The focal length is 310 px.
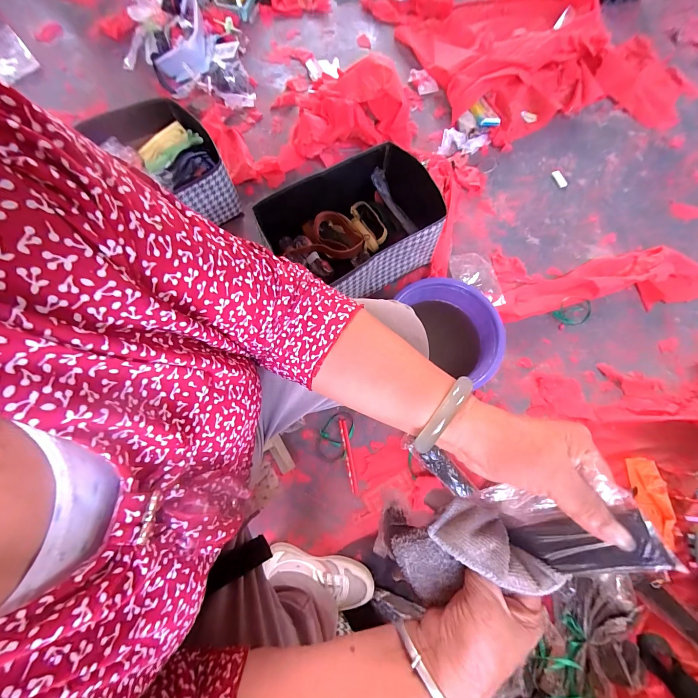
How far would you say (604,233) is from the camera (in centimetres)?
96.6

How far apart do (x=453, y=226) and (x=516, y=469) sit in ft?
2.929

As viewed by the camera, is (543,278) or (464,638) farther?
(543,278)

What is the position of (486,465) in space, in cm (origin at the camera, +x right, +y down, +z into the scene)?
(10.2, 8.7, 23.1)

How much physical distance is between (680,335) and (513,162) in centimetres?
72.0

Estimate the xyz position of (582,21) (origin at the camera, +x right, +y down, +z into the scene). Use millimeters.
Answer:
(830, -1168, 1106)

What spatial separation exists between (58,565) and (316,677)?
0.197m

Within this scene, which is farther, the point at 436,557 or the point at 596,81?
the point at 596,81

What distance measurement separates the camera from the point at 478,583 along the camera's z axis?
0.228 m

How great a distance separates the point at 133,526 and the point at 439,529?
21.1cm

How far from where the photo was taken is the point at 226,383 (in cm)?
26.5

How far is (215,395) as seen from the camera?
0.835 ft

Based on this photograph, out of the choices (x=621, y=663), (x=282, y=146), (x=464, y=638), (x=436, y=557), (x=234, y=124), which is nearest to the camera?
(x=464, y=638)

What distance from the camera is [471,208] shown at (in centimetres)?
98.2

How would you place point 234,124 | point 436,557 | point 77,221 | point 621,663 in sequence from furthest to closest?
point 234,124
point 621,663
point 436,557
point 77,221

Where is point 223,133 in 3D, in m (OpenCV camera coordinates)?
(-0.433, -0.743, 1.070)

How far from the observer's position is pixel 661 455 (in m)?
0.790

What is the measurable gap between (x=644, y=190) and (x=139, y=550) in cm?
148.5

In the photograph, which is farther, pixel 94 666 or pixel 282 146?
pixel 282 146

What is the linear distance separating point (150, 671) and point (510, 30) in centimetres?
185.2

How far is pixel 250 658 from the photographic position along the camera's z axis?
0.267 metres

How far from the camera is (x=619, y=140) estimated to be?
1.052m

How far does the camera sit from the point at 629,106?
1.079m
